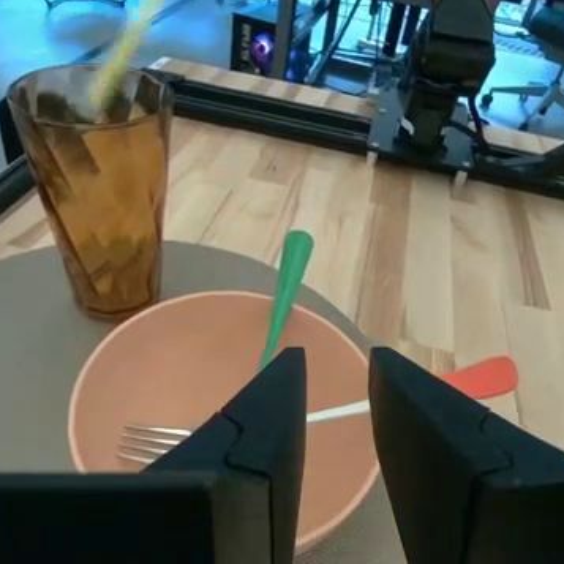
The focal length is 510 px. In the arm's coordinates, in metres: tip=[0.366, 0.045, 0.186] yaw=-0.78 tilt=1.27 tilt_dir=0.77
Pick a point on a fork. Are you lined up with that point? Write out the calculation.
Fork: pixel (149, 443)
Spot straight below the gripper: below the picture
Gap right in the picture ≈ -0.077 m
Gap up in the picture ≈ 0.091 m
Picture right, in the arm's axes = (cos(yaw), sin(yaw)) = (cos(-0.78), sin(-0.78)) = (0.711, -0.703)
Picture up, in the arm's axes = (-sin(yaw), cos(yaw)) = (0.703, 0.711)
Move = gap right × picture right + gap up × picture up = -0.077 × (0.711, -0.703) + 0.091 × (0.703, 0.711) = (0.009, 0.119) m
New position = tip + move = (0.366, 0.045) + (0.009, 0.119) = (0.375, 0.164) m
Length of the move = √(0.009² + 0.119²) = 0.119 m
Lined up (within 0.02 m)? 0.119 ≥ 0.02, so no
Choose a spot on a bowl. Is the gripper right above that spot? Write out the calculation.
Bowl: pixel (169, 365)
Spot straight below the gripper: below the picture
Gap right in the picture ≈ -0.072 m
Gap up in the picture ≈ 0.130 m
Picture right, in the arm's axes = (cos(yaw), sin(yaw)) = (cos(-0.78), sin(-0.78)) = (0.711, -0.703)
Picture up, in the arm's axes = (-sin(yaw), cos(yaw)) = (0.703, 0.711)
Move = gap right × picture right + gap up × picture up = -0.072 × (0.711, -0.703) + 0.130 × (0.703, 0.711) = (0.040, 0.143) m
New position = tip + move = (0.366, 0.045) + (0.040, 0.143) = (0.406, 0.188) m
Length of the move = √(0.040² + 0.143²) = 0.148 m
Lined up (within 0.02 m)? 0.148 ≥ 0.02, so no
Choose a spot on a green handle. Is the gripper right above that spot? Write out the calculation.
Green handle: pixel (299, 242)
Spot straight below the gripper: below the picture
Gap right in the picture ≈ -0.002 m
Gap up in the picture ≈ 0.175 m
Picture right, in the arm's axes = (cos(yaw), sin(yaw)) = (cos(-0.78), sin(-0.78)) = (0.711, -0.703)
Picture up, in the arm's axes = (-sin(yaw), cos(yaw)) = (0.703, 0.711)
Move = gap right × picture right + gap up × picture up = -0.002 × (0.711, -0.703) + 0.175 × (0.703, 0.711) = (0.122, 0.126) m
New position = tip + move = (0.366, 0.045) + (0.122, 0.126) = (0.488, 0.171) m
Length of the move = √(0.122² + 0.126²) = 0.175 m
Lined up (within 0.02 m)? 0.175 ≥ 0.02, so no
